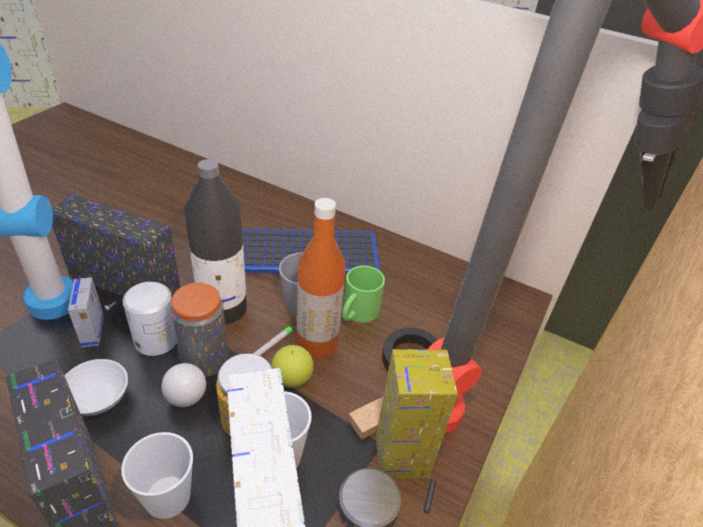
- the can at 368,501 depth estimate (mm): 757
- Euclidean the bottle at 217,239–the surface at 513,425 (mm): 1265
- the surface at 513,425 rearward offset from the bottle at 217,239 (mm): 879
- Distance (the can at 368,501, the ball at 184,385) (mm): 320
